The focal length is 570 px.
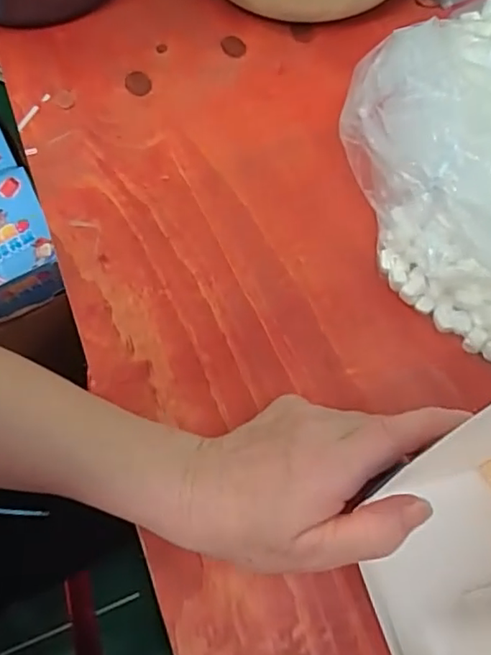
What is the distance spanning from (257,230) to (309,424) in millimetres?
185

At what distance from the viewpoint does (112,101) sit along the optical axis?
0.478 meters

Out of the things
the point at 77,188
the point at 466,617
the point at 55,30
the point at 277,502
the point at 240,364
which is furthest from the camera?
the point at 55,30

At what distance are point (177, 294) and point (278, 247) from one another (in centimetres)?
8.8

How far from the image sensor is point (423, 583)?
1.170 feet

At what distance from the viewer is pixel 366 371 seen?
1.341ft

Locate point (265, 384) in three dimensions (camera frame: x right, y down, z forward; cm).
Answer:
(1.2, 3.4, 40.5)

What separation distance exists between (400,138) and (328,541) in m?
0.256

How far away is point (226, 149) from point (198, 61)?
109mm

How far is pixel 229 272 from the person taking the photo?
430 mm

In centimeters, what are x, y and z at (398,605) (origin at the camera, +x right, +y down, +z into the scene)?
(8.1, 14.4, 35.2)

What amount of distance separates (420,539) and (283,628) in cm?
9.2

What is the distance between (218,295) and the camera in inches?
16.73

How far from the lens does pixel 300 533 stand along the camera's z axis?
0.297 m

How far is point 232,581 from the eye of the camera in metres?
0.364

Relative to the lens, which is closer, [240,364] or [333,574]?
[333,574]

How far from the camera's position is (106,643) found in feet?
3.102

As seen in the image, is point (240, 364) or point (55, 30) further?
point (55, 30)

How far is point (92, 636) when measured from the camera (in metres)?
0.942

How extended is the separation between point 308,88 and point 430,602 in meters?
0.389

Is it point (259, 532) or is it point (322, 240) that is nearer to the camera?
point (259, 532)

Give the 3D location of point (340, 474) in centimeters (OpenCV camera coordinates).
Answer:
(4.4, 6.6, 29.6)

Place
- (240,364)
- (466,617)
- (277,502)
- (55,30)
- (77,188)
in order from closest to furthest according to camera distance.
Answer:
(277,502)
(466,617)
(240,364)
(77,188)
(55,30)
